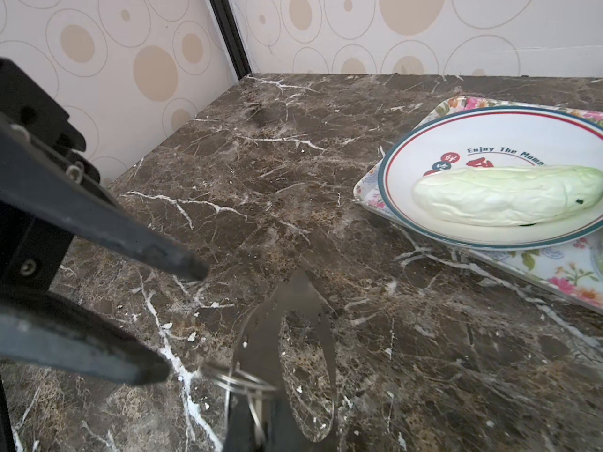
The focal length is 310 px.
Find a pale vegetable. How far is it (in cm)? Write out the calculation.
Pixel: (511, 196)
Edge pixels: (508, 167), (510, 225)
Span in pixels = √((510 - 508)² + (225 - 167)²) = 58 px
Actual span ≈ 4.6 cm
Depth = focal length × actual span / span in pixels = 310 × 4.6 / 58 = 24.6 cm
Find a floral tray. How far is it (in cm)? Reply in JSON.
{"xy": [558, 268], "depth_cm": 24.8}
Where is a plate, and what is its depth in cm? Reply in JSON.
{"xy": [511, 135], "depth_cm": 33.8}
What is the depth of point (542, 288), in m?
0.24
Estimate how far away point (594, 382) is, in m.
0.20
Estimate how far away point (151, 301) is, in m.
0.39
